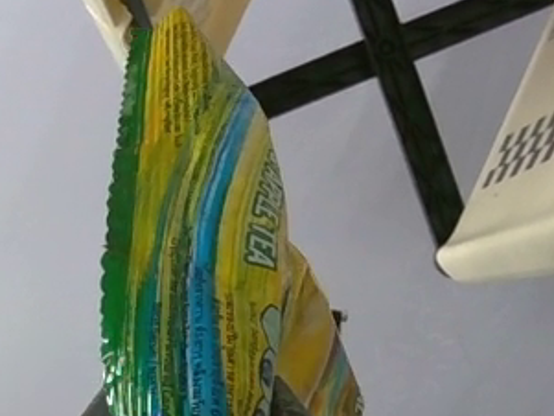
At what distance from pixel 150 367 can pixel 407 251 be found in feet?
2.047

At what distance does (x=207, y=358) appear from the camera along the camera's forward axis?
0.103 meters

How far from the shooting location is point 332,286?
0.708m

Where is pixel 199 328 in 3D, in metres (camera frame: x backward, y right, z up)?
(-0.104, -0.010, -0.016)

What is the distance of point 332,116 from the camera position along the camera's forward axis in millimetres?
719

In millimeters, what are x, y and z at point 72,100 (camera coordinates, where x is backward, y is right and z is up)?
(-712, -183, 95)

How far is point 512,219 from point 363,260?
322 millimetres

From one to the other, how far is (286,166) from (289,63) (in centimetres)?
9.1

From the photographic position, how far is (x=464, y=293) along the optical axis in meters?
0.710

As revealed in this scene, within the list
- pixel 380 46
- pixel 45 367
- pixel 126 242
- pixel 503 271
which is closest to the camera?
pixel 126 242

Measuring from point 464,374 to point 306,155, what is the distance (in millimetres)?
238

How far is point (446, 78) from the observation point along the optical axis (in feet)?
2.373

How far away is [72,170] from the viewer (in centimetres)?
70.7

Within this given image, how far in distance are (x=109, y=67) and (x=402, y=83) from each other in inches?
11.50

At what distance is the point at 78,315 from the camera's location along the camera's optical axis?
0.697 metres

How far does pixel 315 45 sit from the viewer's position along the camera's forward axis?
0.724 m

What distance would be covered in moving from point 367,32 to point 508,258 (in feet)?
0.691

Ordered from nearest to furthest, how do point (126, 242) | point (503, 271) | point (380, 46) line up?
1. point (126, 242)
2. point (503, 271)
3. point (380, 46)

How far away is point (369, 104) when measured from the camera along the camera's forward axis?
0.721 metres

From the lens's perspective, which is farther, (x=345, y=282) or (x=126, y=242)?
(x=345, y=282)

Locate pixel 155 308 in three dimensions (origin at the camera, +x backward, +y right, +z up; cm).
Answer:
(-10.4, -1.6, -1.3)

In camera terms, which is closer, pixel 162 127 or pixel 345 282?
pixel 162 127
